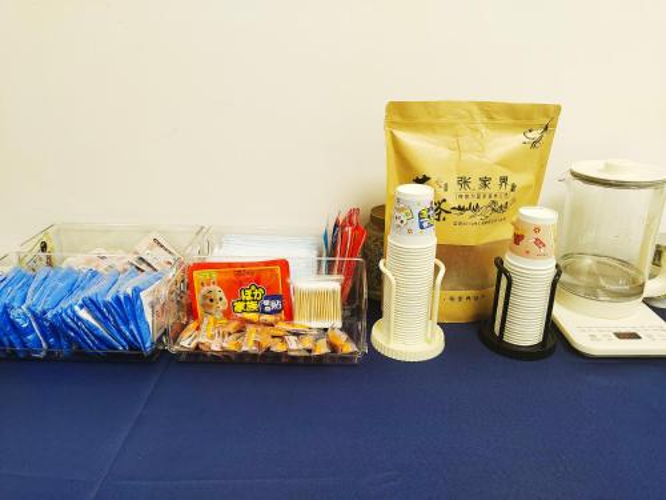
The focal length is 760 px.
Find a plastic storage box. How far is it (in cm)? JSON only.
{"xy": [299, 271], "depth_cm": 112.2}
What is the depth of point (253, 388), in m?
1.015
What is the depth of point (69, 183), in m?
1.231
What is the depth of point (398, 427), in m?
0.948
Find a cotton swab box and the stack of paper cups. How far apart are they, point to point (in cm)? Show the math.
Cotton swab box: at (319, 303), depth: about 108.6 cm
Stack of paper cups: at (410, 280), depth: about 104.0 cm
Offset in the image plane: about 13.2 cm
Depth offset = 108.6 - 104.0 = 4.6 cm
Total distance = sqrt(offset in the image plane^2 + depth offset^2) = sqrt(13.2^2 + 4.6^2) = 14.0 cm
